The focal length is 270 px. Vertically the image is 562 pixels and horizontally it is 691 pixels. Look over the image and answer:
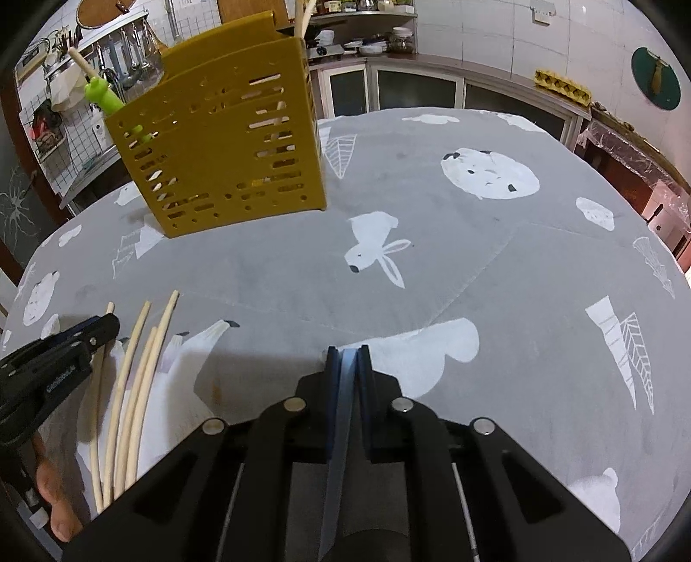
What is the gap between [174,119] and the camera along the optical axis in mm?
124

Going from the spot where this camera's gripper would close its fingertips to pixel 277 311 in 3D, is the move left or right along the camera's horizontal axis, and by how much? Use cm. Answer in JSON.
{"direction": "left", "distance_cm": 4.0}

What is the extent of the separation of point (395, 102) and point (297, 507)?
1.54m

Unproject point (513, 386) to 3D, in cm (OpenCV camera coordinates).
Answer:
(8.3, 5.1, 10.6)

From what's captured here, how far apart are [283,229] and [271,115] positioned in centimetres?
8.3

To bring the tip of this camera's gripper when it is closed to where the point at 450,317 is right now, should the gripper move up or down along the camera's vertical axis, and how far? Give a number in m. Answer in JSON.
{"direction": "up", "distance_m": 0.019}

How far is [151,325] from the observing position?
0.15 m

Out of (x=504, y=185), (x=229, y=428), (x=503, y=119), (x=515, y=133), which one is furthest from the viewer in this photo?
(x=503, y=119)

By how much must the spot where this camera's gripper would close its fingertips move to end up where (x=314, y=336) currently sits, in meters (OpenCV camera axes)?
(-0.018, -0.010, 0.005)

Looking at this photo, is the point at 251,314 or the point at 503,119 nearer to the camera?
the point at 251,314

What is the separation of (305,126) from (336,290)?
4.23 inches

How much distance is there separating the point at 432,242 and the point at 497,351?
3.20 inches

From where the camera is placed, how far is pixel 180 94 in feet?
0.36

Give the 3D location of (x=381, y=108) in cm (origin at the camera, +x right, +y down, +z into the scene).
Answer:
(19.5, -98.1, 124.6)

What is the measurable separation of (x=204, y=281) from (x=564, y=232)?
0.928 ft

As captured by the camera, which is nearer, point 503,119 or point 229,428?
point 229,428

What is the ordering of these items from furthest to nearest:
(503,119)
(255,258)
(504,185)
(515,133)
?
(503,119) > (515,133) > (504,185) > (255,258)

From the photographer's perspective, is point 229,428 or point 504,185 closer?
point 229,428

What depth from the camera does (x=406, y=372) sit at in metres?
0.12

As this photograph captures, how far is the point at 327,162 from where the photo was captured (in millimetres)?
238

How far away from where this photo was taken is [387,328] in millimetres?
134

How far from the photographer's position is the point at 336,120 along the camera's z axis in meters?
0.30

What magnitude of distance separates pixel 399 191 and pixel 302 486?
206 millimetres

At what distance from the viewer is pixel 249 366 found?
0.415 ft

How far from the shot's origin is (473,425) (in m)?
0.06

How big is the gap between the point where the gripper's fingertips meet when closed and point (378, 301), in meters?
0.04

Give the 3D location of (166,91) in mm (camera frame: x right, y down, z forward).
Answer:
(-115, -123, 106)
